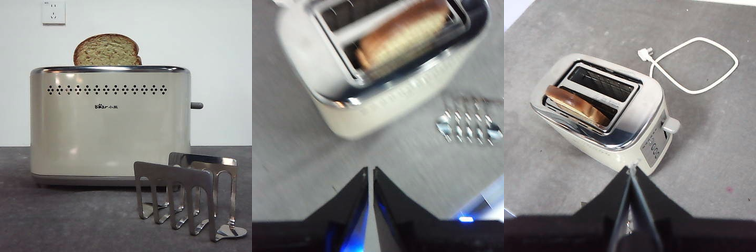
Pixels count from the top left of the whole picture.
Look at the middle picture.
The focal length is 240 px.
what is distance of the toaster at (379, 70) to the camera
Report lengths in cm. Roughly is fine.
Roughly 26 cm from the viewpoint.
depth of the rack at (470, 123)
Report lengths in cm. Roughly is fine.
Somewhere near 45 cm.
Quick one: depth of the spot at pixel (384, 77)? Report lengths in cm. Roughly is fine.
Roughly 26 cm from the viewpoint.
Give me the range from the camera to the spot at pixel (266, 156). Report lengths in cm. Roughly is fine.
42 cm or so.
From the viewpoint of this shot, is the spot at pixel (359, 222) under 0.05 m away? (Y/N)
N
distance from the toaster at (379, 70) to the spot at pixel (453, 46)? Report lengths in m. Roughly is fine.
Around 0.09 m.
